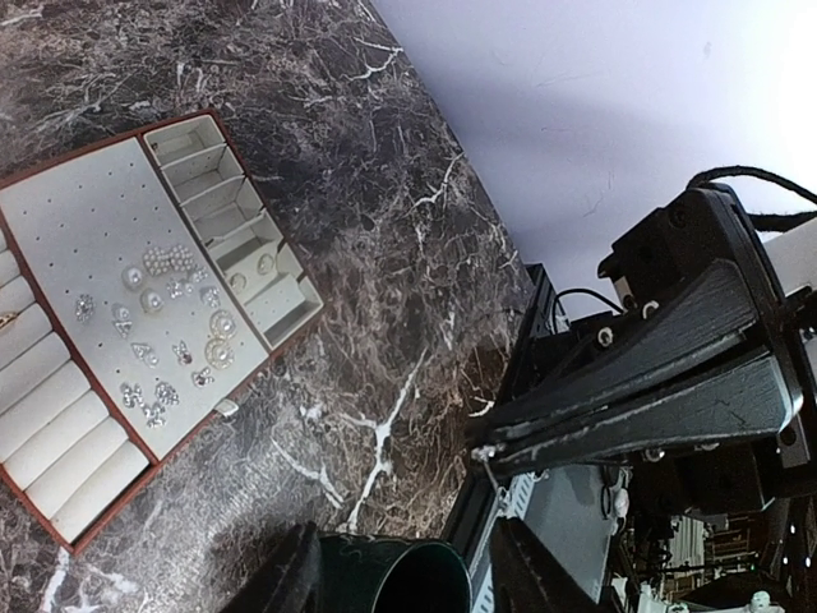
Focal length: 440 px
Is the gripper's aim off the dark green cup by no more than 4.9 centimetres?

no

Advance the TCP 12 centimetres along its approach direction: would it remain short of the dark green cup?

no

